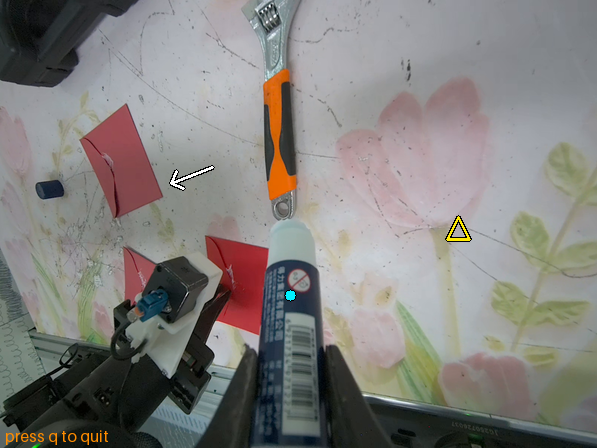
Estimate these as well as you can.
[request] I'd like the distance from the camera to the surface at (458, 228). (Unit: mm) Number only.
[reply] 197
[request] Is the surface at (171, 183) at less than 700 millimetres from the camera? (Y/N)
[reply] Y
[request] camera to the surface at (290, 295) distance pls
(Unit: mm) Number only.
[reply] 94
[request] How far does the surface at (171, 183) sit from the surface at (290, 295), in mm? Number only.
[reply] 259
